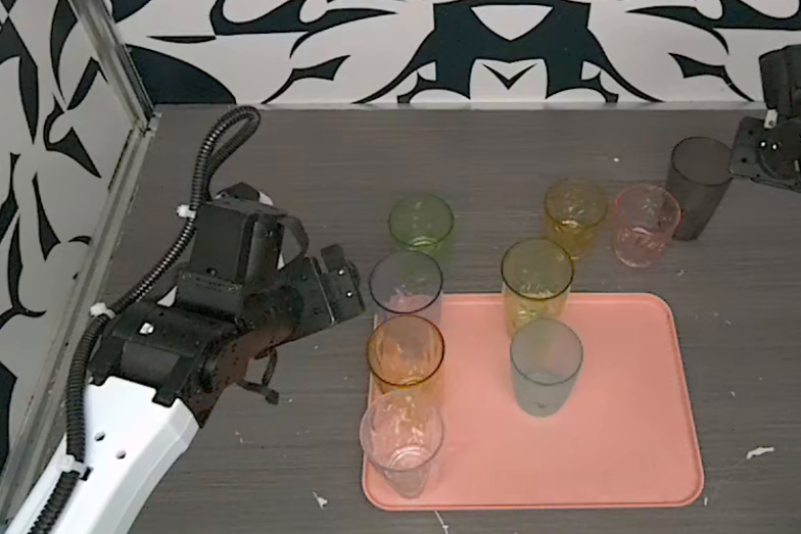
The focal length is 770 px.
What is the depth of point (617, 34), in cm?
118.9
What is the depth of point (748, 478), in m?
0.876
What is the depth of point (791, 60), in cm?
72.6
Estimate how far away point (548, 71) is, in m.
1.245
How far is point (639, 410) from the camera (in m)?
0.929
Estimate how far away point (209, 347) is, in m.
0.506
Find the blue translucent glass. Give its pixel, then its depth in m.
(399, 280), 0.881 m
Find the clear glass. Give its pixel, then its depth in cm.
(407, 444), 87.9 cm
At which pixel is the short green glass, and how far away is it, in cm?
(416, 222), 102.4 cm
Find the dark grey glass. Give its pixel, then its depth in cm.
(703, 167), 99.1 cm
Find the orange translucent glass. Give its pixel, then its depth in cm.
(401, 354), 88.4 cm
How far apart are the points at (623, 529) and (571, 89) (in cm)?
68.7
